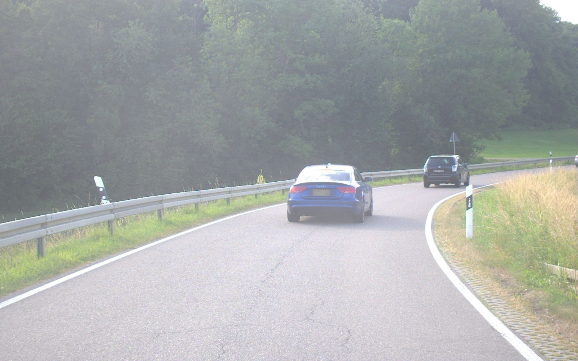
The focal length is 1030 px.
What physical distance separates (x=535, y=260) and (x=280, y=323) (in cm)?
525

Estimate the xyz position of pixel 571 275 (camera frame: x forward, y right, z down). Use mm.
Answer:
(12233, 3377, 1163)

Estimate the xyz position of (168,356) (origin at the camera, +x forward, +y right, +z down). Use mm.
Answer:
(8007, -921, 1386)

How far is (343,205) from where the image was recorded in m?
23.1

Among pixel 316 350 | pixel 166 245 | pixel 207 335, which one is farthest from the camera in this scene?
pixel 166 245

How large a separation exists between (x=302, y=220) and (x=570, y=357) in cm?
1579

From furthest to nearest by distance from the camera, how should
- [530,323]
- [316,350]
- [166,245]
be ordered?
1. [166,245]
2. [530,323]
3. [316,350]

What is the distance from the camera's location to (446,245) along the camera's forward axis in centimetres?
1852

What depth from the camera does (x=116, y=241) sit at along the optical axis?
17842mm

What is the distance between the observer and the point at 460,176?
163 ft

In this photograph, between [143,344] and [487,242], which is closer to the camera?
[143,344]

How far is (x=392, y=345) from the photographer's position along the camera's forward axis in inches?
340

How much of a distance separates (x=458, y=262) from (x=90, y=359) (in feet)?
28.7

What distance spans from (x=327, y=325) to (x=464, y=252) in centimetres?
790

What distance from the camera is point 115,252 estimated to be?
1658 cm

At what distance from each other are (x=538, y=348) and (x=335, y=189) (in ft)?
47.6

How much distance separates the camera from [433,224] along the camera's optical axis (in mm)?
23995

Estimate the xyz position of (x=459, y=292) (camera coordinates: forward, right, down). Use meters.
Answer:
(12.20, 2.04, 1.36)

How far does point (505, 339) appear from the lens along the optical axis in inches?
356

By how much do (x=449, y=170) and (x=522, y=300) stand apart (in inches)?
1515

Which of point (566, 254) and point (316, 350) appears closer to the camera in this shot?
point (316, 350)

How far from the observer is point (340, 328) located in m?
9.41

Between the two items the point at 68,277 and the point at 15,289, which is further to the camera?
the point at 68,277
